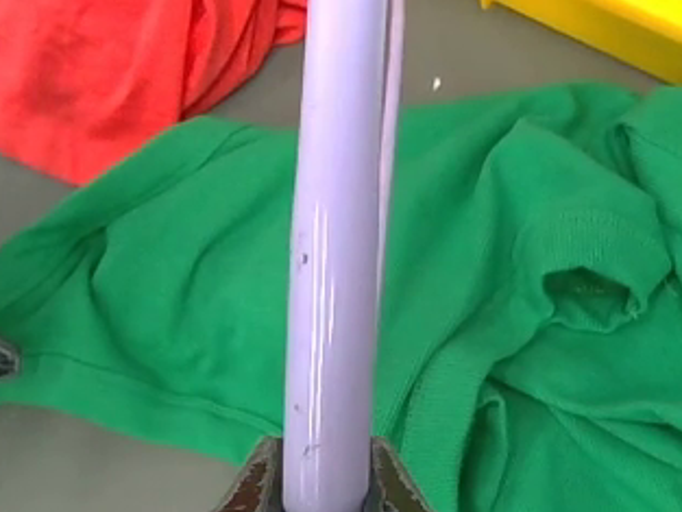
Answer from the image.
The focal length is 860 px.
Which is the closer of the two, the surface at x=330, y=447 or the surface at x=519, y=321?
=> surface at x=330, y=447
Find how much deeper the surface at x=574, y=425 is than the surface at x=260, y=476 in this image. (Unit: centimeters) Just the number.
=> 17.7
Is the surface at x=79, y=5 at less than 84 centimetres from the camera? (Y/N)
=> Y
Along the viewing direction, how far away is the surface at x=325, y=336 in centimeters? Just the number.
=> 10.8
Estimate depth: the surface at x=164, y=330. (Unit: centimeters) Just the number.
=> 36.6
